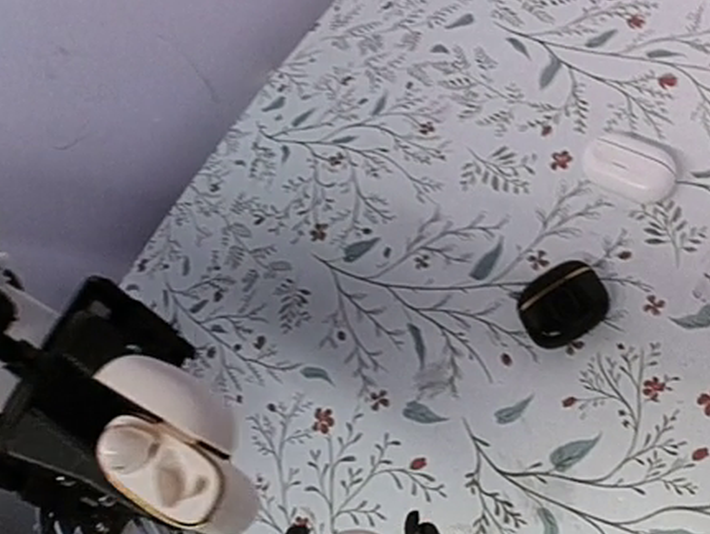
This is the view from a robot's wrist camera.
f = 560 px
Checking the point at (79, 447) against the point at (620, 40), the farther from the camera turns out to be the point at (620, 40).
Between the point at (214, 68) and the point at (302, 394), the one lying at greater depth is the point at (214, 68).
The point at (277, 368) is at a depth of 43.3 centimetres.
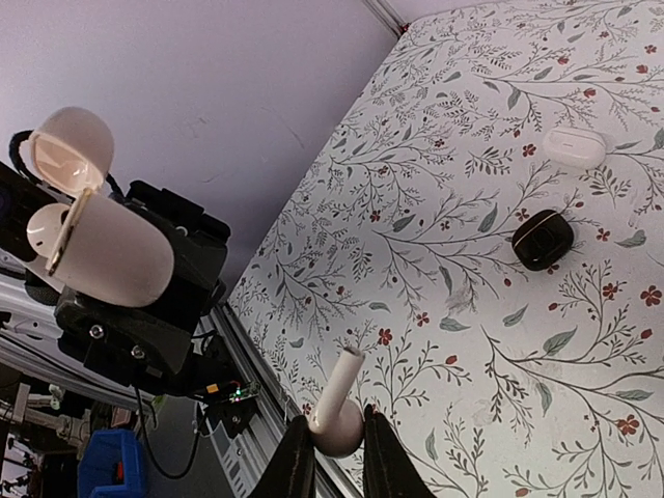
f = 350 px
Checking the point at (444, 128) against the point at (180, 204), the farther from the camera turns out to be the point at (444, 128).
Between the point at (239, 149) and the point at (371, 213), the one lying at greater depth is the point at (239, 149).
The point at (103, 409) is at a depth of 95.5 centimetres.
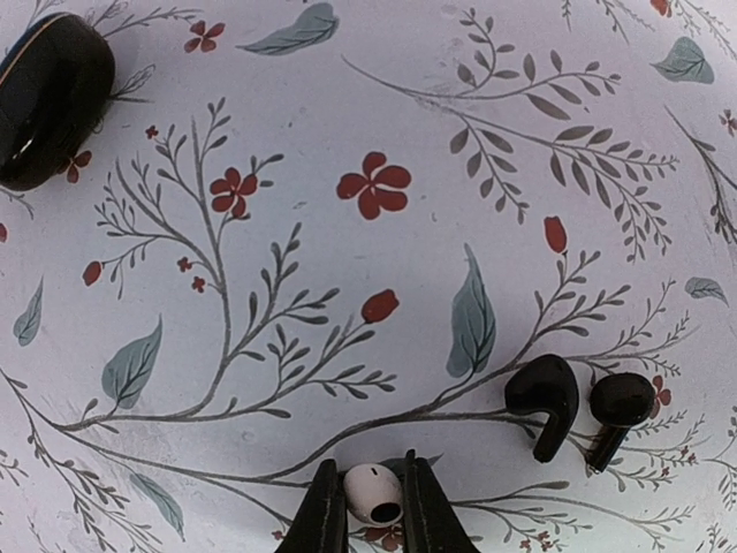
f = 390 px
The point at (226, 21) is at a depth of 9.3 centimetres.
